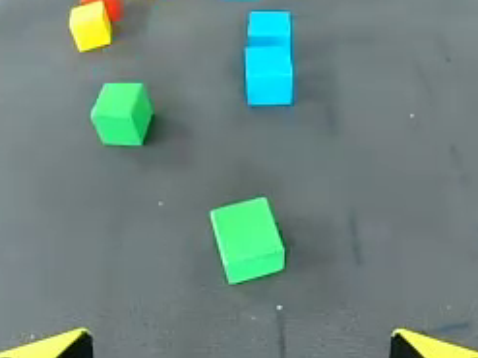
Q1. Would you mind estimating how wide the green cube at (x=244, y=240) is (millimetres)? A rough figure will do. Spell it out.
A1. thirty-one millimetres

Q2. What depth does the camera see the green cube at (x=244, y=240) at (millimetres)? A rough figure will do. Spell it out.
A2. one hundred ninety-four millimetres

